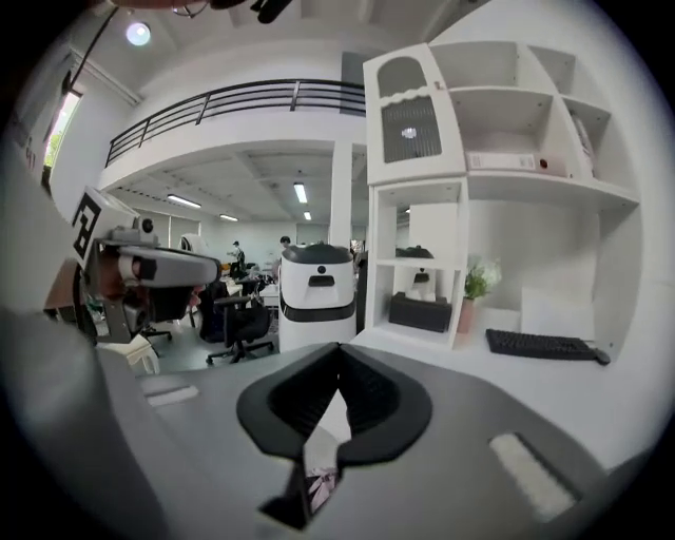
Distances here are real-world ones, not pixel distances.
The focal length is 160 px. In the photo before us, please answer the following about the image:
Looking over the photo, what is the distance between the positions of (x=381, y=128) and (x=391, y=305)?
0.628 metres

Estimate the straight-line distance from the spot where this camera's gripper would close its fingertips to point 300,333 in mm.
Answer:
1020

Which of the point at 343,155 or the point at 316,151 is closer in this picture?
the point at 343,155

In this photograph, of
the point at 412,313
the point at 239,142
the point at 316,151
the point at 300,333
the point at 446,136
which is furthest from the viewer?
the point at 316,151

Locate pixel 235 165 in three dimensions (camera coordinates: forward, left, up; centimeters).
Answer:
(216.4, 177.9, 175.5)

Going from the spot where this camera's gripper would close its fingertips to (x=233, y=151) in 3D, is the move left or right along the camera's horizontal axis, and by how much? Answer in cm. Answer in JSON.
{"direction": "left", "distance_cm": 139.9}

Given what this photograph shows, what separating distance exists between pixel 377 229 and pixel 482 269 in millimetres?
347

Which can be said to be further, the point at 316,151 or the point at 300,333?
the point at 316,151

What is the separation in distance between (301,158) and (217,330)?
8.525 feet

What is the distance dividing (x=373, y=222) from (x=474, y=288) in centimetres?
39.4

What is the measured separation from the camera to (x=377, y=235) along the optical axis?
49.9 centimetres

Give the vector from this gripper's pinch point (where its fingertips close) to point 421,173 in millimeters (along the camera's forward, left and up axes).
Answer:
(278, -238, 319)

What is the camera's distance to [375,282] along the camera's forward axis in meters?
0.519

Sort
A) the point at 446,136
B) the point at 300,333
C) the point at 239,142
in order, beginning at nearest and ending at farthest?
1. the point at 446,136
2. the point at 300,333
3. the point at 239,142

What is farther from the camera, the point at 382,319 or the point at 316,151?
the point at 316,151

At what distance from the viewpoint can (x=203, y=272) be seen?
0.126m

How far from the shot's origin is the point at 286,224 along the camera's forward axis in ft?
16.031

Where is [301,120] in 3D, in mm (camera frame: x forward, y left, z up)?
(1482, 462, 1762)

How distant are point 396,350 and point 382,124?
2.391 feet

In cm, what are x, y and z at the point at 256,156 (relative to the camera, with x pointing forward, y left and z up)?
(207.2, 132.2, 177.1)

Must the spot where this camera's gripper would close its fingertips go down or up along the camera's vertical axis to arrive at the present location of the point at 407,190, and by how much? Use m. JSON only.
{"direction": "up", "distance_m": 0.300}

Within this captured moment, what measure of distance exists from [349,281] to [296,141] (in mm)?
1760

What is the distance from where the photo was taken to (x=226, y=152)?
5.220 ft

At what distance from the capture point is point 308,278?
0.979 meters

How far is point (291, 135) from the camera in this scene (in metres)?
1.507

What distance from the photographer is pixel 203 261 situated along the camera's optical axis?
12.3 centimetres

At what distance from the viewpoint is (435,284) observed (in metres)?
1.191
